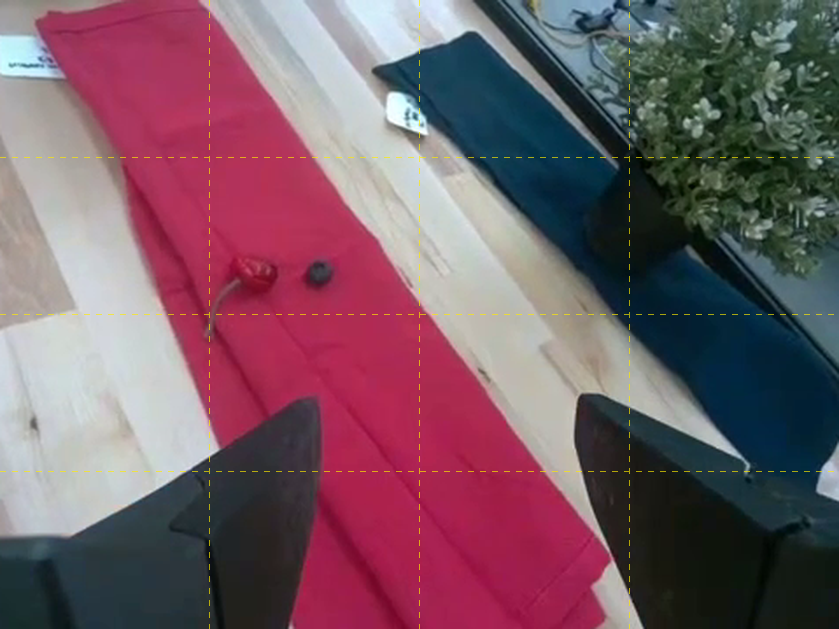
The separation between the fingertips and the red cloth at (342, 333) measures 20.8 cm.
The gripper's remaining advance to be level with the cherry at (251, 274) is 18.7 cm.
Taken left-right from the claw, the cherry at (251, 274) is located 8.6 cm left.
